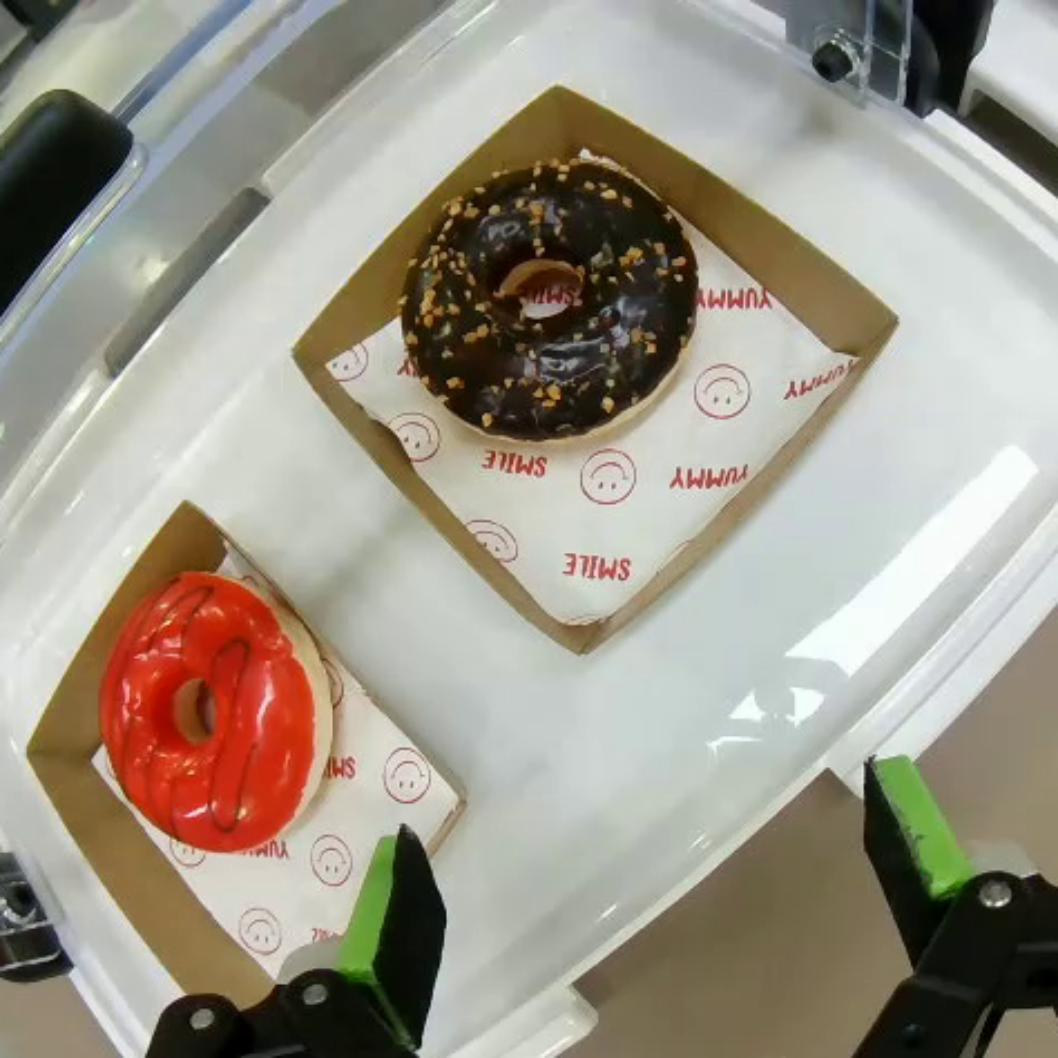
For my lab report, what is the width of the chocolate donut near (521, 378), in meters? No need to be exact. ~0.09 m
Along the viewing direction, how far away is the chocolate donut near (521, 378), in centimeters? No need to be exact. ~24 cm
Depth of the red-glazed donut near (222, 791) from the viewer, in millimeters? ~235 mm
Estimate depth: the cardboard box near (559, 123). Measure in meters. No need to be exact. ~0.26 m
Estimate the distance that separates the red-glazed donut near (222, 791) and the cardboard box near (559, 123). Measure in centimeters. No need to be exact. ~25 cm
